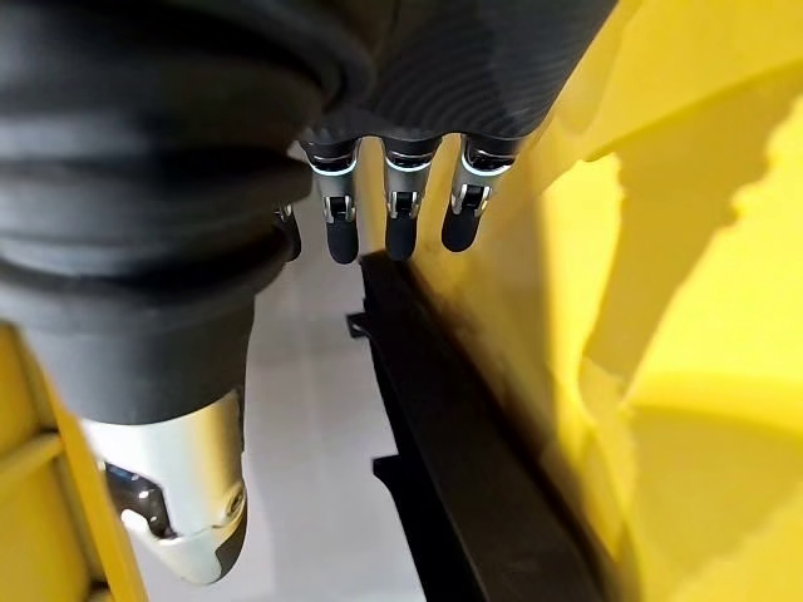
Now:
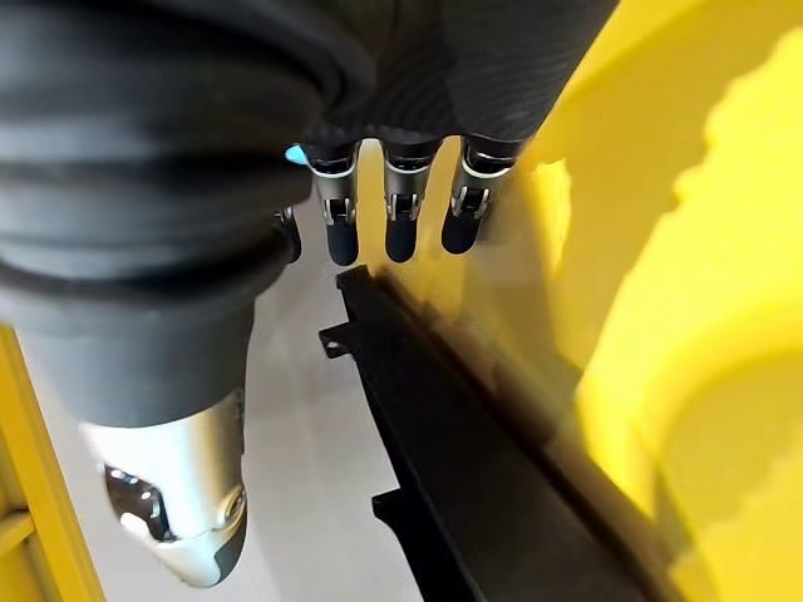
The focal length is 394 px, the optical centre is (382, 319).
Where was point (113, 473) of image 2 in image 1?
on the gripper
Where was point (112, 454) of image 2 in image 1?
on the gripper
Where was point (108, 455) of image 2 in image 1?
on the gripper
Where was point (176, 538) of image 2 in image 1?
on the gripper
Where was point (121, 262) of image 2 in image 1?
on the gripper
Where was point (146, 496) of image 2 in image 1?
on the gripper
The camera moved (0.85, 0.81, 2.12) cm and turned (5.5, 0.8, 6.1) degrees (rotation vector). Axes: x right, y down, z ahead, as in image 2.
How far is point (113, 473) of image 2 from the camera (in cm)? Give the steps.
Same point in image 1: it moves with the camera, so can't triangulate
Estimated depth ≈ 7.1 cm
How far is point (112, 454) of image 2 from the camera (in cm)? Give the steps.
Same point in image 1: it moves with the camera, so can't triangulate
Estimated depth ≈ 6.8 cm
